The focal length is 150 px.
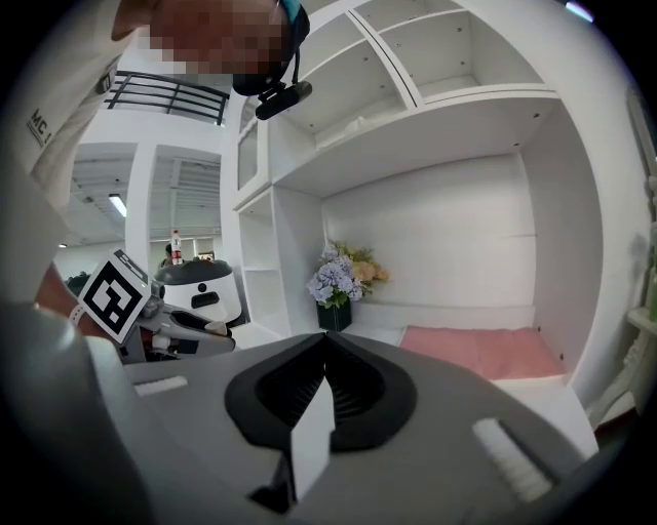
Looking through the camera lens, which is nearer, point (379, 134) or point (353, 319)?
point (379, 134)

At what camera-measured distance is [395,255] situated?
1.547ft

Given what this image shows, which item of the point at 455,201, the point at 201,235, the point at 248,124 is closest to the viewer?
the point at 455,201

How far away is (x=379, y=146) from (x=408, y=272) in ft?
1.188

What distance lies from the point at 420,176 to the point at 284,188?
1.381ft

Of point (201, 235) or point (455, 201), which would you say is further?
point (201, 235)

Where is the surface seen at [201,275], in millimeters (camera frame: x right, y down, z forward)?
(-743, 91, 762)

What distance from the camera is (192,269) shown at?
2.395ft

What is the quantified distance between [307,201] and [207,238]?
19.638ft

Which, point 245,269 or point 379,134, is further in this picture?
point 245,269

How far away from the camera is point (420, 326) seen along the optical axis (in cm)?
42.2

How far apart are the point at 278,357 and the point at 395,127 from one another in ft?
1.227

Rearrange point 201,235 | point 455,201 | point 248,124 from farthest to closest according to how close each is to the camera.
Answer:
point 201,235 > point 248,124 > point 455,201

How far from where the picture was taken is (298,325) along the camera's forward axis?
1.539 ft

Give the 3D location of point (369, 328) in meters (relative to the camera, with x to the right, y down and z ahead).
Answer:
(0.141, 0.237, 0.499)

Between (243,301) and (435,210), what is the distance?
1.362 m

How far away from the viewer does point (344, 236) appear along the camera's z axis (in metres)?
0.573

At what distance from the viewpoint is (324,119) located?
19.62 inches

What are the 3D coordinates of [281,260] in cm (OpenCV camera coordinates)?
(-13.5, 0.3, 44.1)

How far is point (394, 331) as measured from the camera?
0.452 m

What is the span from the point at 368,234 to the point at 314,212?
0.212 metres

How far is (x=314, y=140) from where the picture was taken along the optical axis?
0.579m

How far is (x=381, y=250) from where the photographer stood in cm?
49.7
